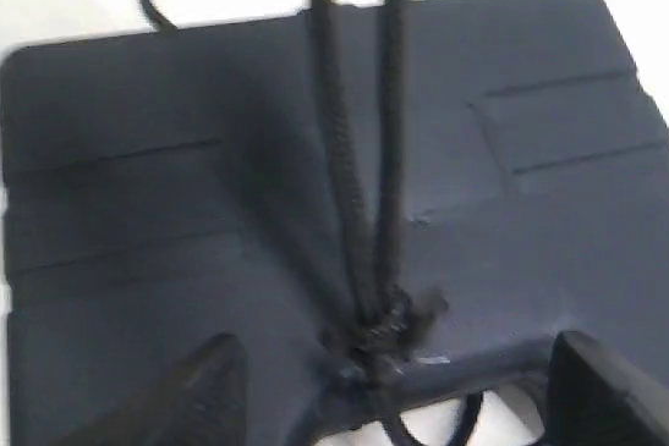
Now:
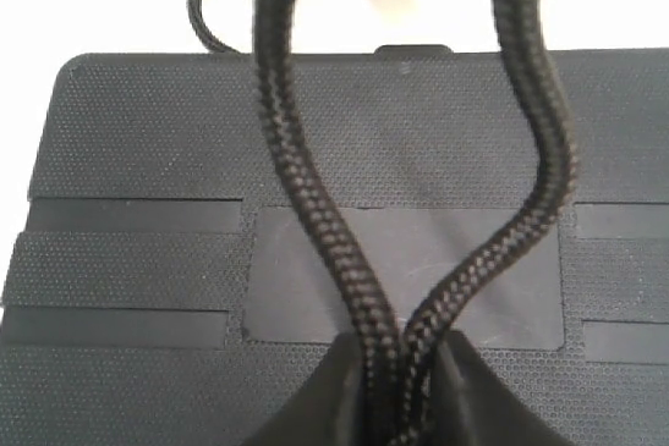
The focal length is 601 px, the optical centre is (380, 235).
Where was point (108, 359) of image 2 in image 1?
[134, 293]
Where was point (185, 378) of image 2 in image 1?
[213, 290]
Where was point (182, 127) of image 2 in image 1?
[142, 95]
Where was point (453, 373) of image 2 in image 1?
on the gripper
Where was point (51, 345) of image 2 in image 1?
[71, 295]
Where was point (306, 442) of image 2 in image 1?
on the gripper
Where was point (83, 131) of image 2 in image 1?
[42, 113]
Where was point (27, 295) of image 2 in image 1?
[30, 259]
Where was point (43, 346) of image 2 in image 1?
[62, 298]
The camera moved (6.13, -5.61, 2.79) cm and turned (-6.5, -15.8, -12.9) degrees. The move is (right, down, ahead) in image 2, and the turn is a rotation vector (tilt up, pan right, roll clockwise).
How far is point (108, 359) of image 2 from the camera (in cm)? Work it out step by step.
Same point in image 1: (134, 293)
Lens distortion: small
Corrected for the turn = (134, 293) rotated by (6.5, 15.8, 12.9) degrees = (312, 189)
Disparity in x = 312 - 108 = 204 px
Pixels from centre = 312 - 380 = -68 px
Depth = (focal length × move right - pixels from centre × move ahead) / disparity = (601 × 6.13 - (-68) × 2.79) / 204 = (3684.13 - (-189.72)) / 204 = 3873.85 / 204 = 19.0 cm
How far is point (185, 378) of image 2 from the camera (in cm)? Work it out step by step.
Same point in image 1: (213, 290)
Lens distortion: small
Corrected for the turn = (213, 290) rotated by (6.5, 15.8, 12.9) degrees = (382, 202)
Disparity in x = 382 - 185 = 197 px
Pixels from centre = 382 - 380 = 2 px
Depth = (focal length × move right - pixels from centre × move ahead) / disparity = (601 × 6.13 - 2 × 2.79) / 197 = (3684.13 - 5.58) / 197 = 3678.55 / 197 = 18.7 cm
